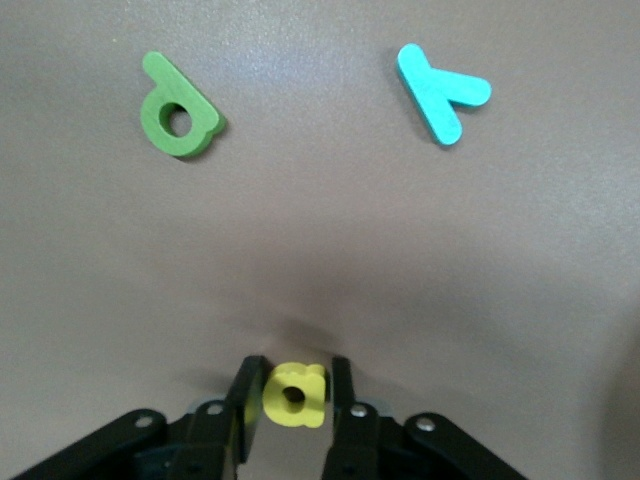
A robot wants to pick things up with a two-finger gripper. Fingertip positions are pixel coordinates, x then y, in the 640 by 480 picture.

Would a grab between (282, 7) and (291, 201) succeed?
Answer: No

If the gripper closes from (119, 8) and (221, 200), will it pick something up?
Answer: Yes

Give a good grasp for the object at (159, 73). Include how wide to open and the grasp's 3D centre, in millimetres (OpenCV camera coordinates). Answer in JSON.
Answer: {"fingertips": [[131, 158], [216, 60]], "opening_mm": 47, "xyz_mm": [-53, -47, 137]}

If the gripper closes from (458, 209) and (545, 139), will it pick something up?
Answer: No

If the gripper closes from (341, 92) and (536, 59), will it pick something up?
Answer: Yes

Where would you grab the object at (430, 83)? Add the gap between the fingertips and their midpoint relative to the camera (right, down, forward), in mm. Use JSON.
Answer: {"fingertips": [[381, 41], [479, 140]], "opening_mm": 48, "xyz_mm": [38, -52, 133]}

